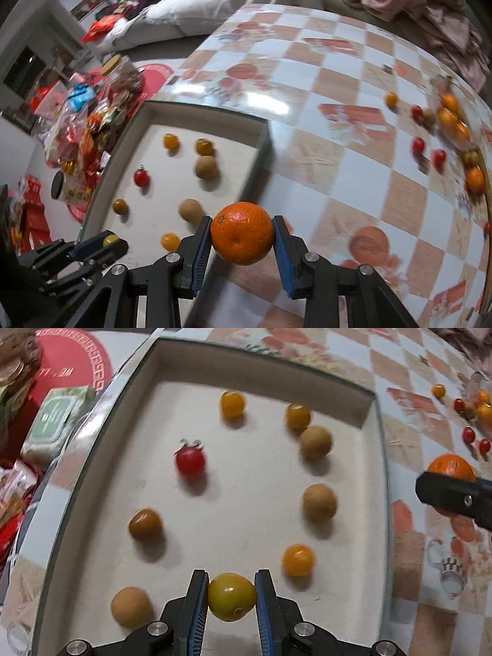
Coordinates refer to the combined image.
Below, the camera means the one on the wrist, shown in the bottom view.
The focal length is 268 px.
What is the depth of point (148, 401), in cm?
21.2
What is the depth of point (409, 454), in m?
0.231
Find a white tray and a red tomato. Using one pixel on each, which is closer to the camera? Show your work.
White tray: at (159, 355), depth ≈ 20.9 cm
Red tomato: at (190, 461), depth ≈ 17.4 cm
Comparison: 17.4 < 20.9
Answer: red tomato
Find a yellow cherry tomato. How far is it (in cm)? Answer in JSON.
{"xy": [231, 598], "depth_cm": 10.8}
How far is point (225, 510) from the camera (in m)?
0.184
